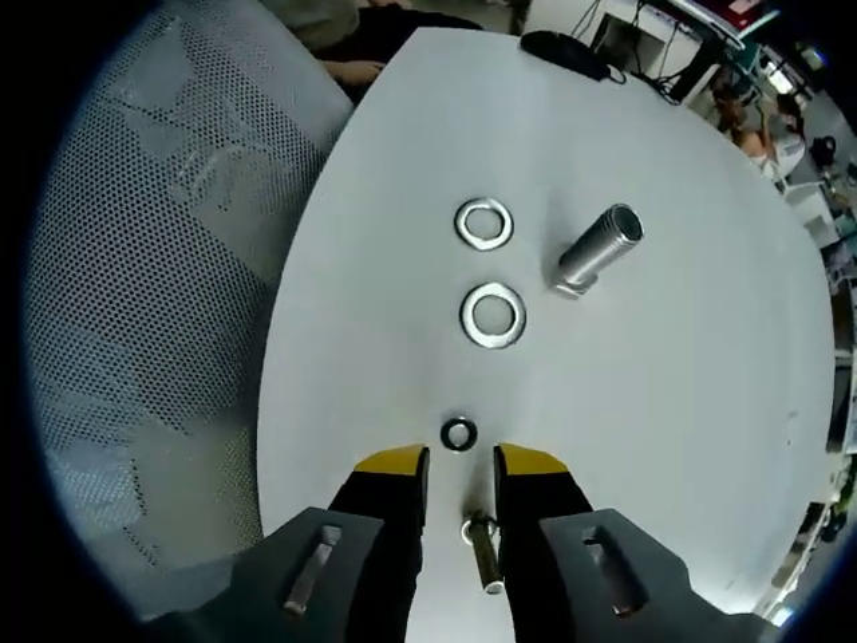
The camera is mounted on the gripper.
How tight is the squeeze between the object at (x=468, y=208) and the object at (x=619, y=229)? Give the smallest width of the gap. 32 mm
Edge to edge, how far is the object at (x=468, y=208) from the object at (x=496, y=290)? 20 mm
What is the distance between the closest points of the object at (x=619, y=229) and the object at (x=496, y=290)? 19 mm
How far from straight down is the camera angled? 10 deg
